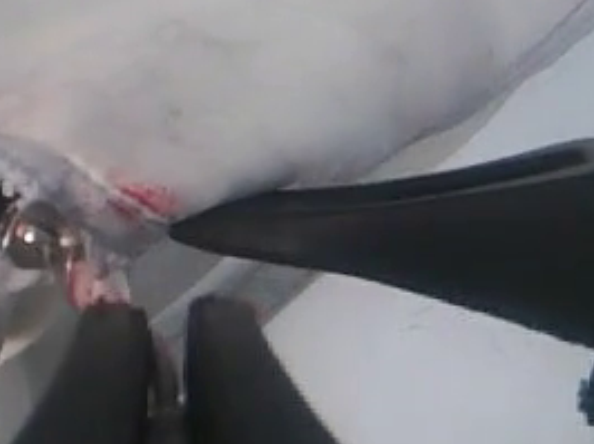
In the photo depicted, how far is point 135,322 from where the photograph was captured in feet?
0.358

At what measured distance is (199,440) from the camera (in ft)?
0.311

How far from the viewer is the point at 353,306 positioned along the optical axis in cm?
49.3

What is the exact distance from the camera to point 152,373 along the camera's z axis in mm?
102

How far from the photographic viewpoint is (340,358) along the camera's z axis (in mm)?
485

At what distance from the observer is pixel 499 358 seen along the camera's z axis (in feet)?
1.766

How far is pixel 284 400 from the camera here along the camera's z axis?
97 mm

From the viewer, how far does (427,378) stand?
511 mm

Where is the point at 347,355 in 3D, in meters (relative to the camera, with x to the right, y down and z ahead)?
(0.020, 0.056, 0.488)

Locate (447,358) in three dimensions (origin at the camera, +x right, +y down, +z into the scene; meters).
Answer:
(0.066, 0.059, 0.520)
